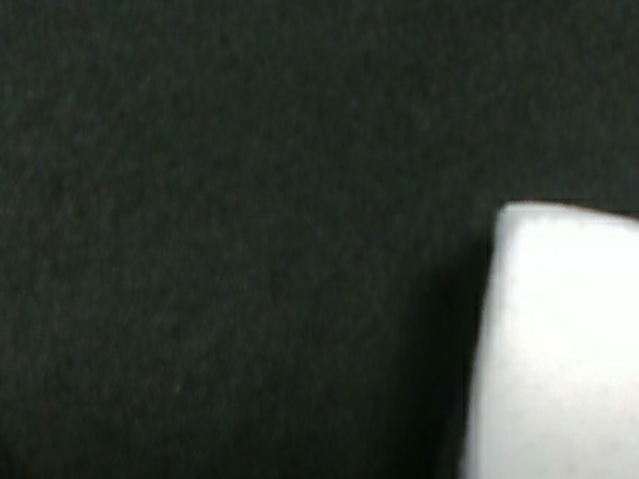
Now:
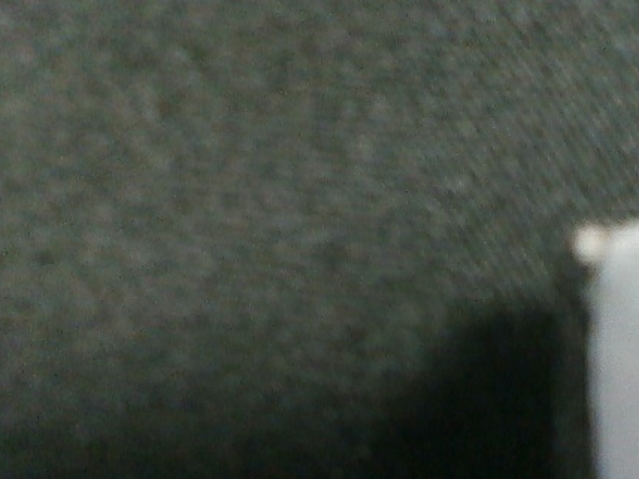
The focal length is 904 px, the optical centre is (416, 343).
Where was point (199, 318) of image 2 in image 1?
[94, 319]
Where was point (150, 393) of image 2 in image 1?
[68, 357]
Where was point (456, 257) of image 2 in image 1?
[227, 290]
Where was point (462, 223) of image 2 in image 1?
[230, 272]
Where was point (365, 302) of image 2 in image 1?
[180, 312]
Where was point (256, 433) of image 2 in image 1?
[123, 379]
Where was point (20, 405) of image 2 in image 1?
[1, 362]
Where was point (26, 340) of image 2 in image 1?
[4, 329]
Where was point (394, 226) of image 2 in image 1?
[196, 273]
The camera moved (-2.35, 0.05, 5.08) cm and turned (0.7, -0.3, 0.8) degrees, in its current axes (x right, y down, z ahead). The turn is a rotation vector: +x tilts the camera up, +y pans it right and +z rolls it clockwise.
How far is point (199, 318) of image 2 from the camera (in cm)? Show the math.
Match in image 1: (94, 319)
Lens distortion: small
Without the rotation = (94, 319) rotated by (-0.7, 0.3, -0.8) degrees = (99, 335)
Disparity in x = 99 − 199 = -100 px
Pixels from centre = 99 − 416 = -317 px
Depth = (focal length × move right − pixels from centre × move ahead) / disparity = (904 × (-2.35) − (-317) × 5.08) / (-100) = (-2124.4 − (-1610.36)) / (-100) = -514.04 / (-100) = 5.1 cm
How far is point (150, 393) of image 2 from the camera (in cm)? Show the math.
Match in image 1: (68, 357)
Lens distortion: small
Without the rotation = (68, 357) rotated by (-0.7, 0.3, -0.8) degrees = (74, 373)
Disparity in x = 74 − 150 = -76 px
Pixels from centre = 74 − 416 = -342 px
Depth = (focal length × move right − pixels from centre × move ahead) / disparity = (904 × (-2.35) − (-342) × 5.08) / (-76) = (-2124.4 − (-1737.36)) / (-76) = -387.04 / (-76) = 5.1 cm
